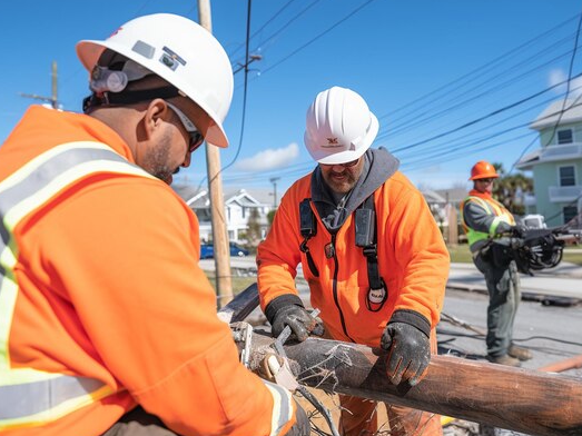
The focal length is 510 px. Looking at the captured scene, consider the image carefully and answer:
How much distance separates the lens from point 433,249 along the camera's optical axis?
2677mm

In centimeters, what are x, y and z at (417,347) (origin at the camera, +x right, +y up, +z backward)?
(56, -58, -224)

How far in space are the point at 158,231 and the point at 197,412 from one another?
480 mm

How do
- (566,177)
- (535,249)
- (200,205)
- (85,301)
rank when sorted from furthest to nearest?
(200,205)
(566,177)
(535,249)
(85,301)

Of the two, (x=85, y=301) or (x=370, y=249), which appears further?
(x=370, y=249)

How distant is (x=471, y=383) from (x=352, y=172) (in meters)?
1.35

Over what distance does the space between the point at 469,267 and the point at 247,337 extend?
16945 mm

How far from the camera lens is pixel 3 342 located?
1.19 meters

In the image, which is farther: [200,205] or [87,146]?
[200,205]

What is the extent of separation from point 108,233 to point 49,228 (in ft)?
0.44

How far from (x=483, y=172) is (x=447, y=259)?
4.32 m

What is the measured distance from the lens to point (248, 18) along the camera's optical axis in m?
9.02

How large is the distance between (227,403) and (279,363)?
3.05 feet

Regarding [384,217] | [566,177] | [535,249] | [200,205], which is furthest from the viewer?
[200,205]

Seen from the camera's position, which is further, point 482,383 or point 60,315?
point 482,383

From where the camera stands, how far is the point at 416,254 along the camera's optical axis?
268 cm

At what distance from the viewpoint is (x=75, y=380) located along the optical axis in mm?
1251

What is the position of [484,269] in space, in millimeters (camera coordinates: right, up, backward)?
(2408, -643, -6253)

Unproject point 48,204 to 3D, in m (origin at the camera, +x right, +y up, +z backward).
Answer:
(-0.57, 0.03, -1.19)

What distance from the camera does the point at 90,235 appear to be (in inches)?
46.1

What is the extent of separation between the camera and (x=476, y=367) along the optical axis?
7.18 feet

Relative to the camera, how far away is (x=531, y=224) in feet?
26.1

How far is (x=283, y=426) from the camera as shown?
1603mm
